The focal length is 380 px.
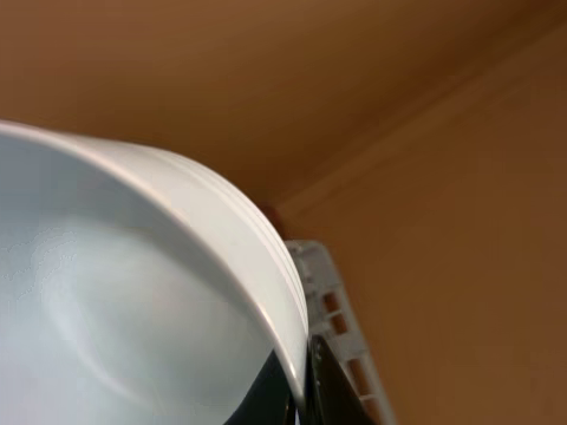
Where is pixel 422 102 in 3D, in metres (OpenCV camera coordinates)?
(0.183, -0.145, 0.495)

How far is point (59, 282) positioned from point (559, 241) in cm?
49.3

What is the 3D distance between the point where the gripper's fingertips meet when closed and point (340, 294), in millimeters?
460

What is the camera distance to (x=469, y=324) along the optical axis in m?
0.472

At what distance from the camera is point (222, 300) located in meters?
0.136

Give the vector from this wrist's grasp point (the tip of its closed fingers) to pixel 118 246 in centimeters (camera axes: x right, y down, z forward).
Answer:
(-6.2, -2.3, 4.2)

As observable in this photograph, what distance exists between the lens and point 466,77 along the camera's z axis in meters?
0.472

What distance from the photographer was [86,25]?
0.251 metres

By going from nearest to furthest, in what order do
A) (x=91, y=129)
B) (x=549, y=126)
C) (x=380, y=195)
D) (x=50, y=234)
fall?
(x=50, y=234) → (x=91, y=129) → (x=549, y=126) → (x=380, y=195)

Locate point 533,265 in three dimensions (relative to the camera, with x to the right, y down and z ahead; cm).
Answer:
(29.7, 6.3, 44.0)

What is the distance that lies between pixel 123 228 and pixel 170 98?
0.238 metres

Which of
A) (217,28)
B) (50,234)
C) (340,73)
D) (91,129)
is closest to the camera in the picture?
(50,234)

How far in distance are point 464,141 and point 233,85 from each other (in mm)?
306

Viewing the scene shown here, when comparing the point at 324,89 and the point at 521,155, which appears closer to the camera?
the point at 324,89

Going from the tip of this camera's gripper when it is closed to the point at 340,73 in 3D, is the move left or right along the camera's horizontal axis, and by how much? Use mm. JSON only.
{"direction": "right", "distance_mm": 56}

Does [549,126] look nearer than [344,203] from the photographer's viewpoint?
Yes

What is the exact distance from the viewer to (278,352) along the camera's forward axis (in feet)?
0.250

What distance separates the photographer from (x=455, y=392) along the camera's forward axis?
47.2 centimetres

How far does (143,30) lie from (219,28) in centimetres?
5.5

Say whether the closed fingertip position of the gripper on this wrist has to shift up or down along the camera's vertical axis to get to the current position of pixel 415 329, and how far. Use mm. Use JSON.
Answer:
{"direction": "down", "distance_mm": 123}

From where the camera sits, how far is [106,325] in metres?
0.140

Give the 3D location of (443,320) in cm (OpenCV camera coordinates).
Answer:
(20.8, 14.0, 48.8)

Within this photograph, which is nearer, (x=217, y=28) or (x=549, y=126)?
(x=217, y=28)

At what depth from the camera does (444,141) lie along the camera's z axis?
0.494 metres

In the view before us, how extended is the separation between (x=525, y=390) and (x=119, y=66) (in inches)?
21.03

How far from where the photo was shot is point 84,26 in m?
0.251

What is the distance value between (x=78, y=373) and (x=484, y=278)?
463mm
